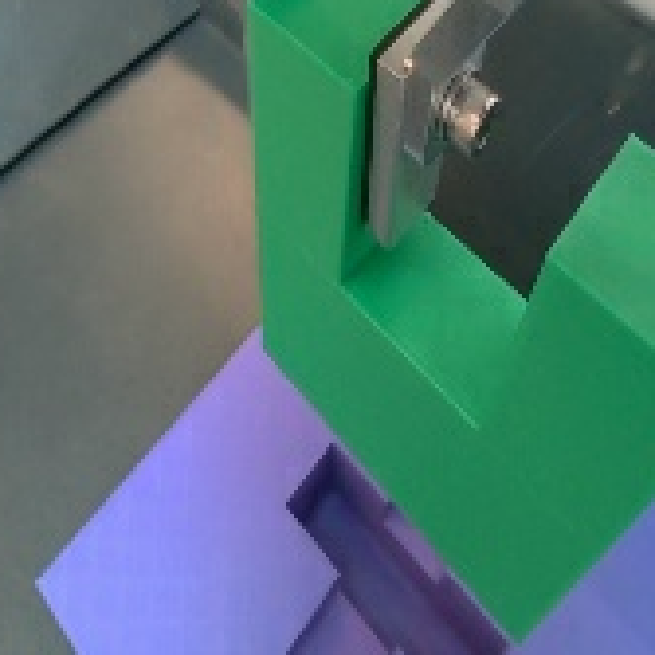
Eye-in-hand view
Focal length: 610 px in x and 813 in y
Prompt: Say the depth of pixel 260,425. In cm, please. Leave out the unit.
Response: 31.0

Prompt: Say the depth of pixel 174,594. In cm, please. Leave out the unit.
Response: 27.7

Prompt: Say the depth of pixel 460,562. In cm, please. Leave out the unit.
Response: 17.1

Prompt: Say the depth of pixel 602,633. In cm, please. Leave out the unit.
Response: 27.8

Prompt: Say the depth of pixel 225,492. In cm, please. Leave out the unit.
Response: 29.6

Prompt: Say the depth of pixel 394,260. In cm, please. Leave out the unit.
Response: 15.4

